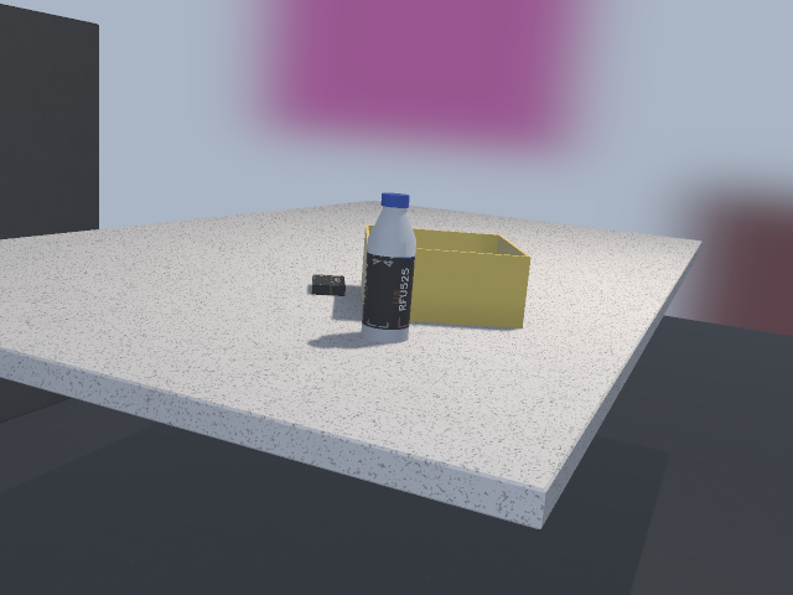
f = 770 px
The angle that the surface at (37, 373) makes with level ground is 90 degrees.
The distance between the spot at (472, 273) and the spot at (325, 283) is 22 cm.
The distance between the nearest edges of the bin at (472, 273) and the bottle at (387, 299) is 5 cm.
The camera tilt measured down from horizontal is 12 degrees.
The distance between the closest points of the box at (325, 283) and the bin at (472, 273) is 2 cm.
